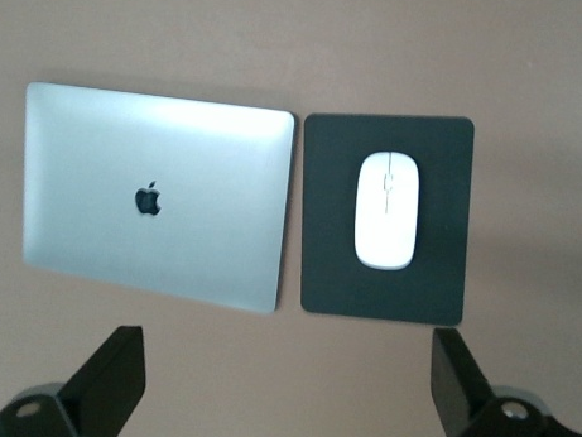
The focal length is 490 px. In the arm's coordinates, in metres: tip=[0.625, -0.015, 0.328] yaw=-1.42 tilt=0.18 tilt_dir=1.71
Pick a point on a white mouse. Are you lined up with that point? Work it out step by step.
White mouse: at (386, 210)
Going straight down, the gripper lands at: (367, 204)
Gap right in the image ≈ 0.019 m
Gap up in the image ≈ -0.005 m
Image right, in the arm's axes = (cos(yaw), sin(yaw)) = (cos(-1.42), sin(-1.42)) = (0.150, -0.989)
Image up, in the arm's axes = (-sin(yaw), cos(yaw)) = (0.989, 0.150)
Move = gap right × image right + gap up × image up = 0.019 × (0.150, -0.989) + (-0.005) × (0.989, 0.150) = (-0.002, -0.020) m
Goal = tip + move = (0.625, -0.015) + (-0.002, -0.020) = (0.623, -0.035) m
Length of the move = √((-0.002)² + (-0.020)²) = 0.02010 m
Lined up (within 0.02 m)? 0.02010 ≥ 0.02, so no
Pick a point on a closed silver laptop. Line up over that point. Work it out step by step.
Closed silver laptop: at (152, 193)
Going straight down, the gripper lands at: (367, 204)
Gap right in the image ≈ -0.229 m
Gap up in the image ≈ 0.008 m
Image right, in the arm's axes = (cos(yaw), sin(yaw)) = (cos(-1.42), sin(-1.42)) = (0.150, -0.989)
Image up, in the arm's axes = (-sin(yaw), cos(yaw)) = (0.989, 0.150)
Move = gap right × image right + gap up × image up = -0.229 × (0.150, -0.989) + 0.008 × (0.989, 0.150) = (-0.026, 0.228) m
Goal = tip + move = (0.625, -0.015) + (-0.026, 0.228) = (0.599, 0.213) m
Length of the move = √((-0.026)² + 0.228²) = 0.229 m
Lined up to begin with (within 0.02 m)? 0.229 ≥ 0.02, so no
